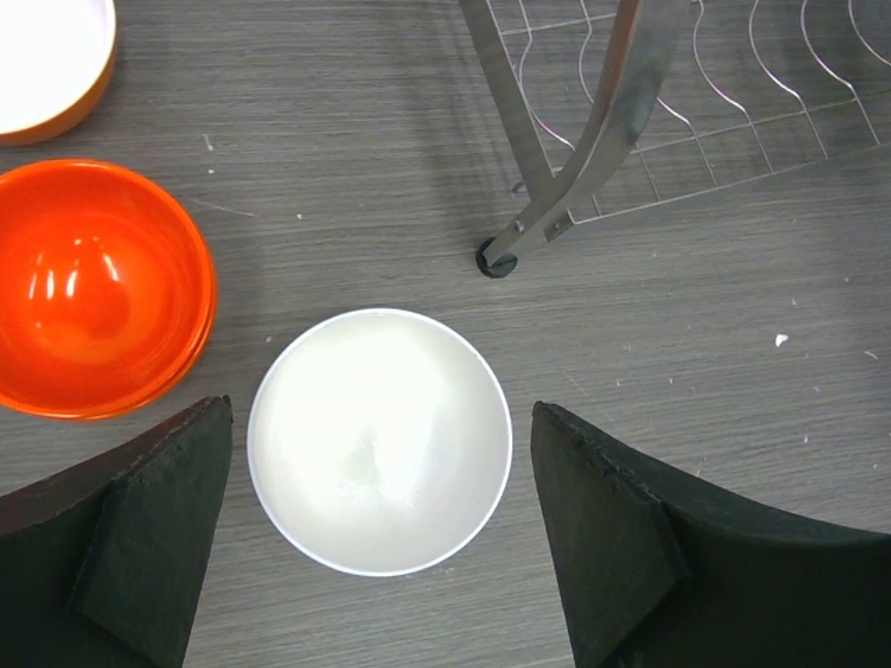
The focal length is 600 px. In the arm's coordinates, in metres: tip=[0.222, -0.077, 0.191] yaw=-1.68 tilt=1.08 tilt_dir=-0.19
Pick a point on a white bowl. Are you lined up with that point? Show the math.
White bowl: at (379, 434)
Where the gripper would land if it went straight down: (336, 434)
Error right in the picture ~ 0.022 m
Error up in the picture ~ 0.000 m
Picture right, in the arm's axes = (cos(yaw), sin(yaw)) = (cos(-1.68), sin(-1.68)) = (-0.109, -0.994)
Picture up, in the arm's axes = (-sin(yaw), cos(yaw)) = (0.994, -0.109)
Move = error right * picture right + error up * picture up = 0.022 * (-0.109, -0.994) + 0.000 * (0.994, -0.109) = (-0.002, -0.022) m
New position = tip + move = (0.222, -0.077) + (-0.002, -0.022) = (0.220, -0.099) m
Length of the move = sqrt((-0.002)**2 + (-0.022)**2) = 0.022 m
Lined up (within 0.02 m)? 0.022 >= 0.02, so no
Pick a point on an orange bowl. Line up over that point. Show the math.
Orange bowl: at (71, 284)
Where the gripper would land if it went straight down: (336, 434)
Error right in the picture ~ -0.125 m
Error up in the picture ~ 0.066 m
Picture right, in the arm's axes = (cos(yaw), sin(yaw)) = (cos(-1.68), sin(-1.68)) = (-0.109, -0.994)
Picture up, in the arm's axes = (-sin(yaw), cos(yaw)) = (0.994, -0.109)
Move = error right * picture right + error up * picture up = -0.125 * (-0.109, -0.994) + 0.066 * (0.994, -0.109) = (0.079, 0.117) m
New position = tip + move = (0.222, -0.077) + (0.079, 0.117) = (0.301, 0.040) m
Length of the move = sqrt(0.079**2 + 0.117**2) = 0.141 m
Lined up before moving (within 0.02 m)? 0.141 >= 0.02, so no
